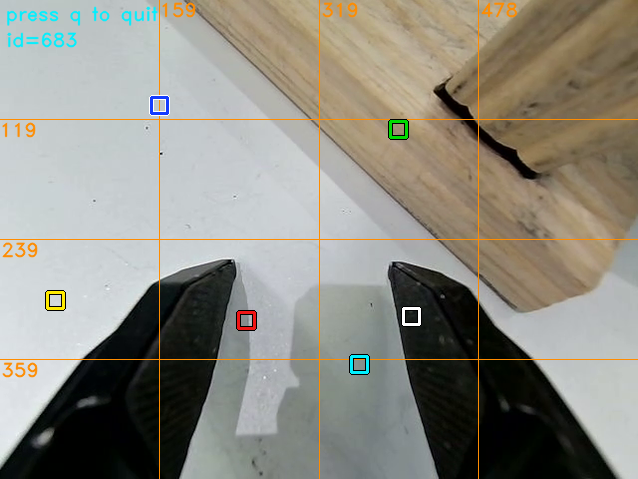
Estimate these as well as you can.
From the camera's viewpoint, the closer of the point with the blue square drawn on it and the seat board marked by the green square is the seat board marked by the green square.
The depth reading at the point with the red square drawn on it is 4 inches.
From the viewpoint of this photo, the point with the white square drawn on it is 3 inches away.
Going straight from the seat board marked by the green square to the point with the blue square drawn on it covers 4 inches.
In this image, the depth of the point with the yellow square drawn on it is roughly 4 inches.
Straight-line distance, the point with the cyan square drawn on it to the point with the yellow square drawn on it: 4 inches.
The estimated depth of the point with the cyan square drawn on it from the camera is 4 inches.
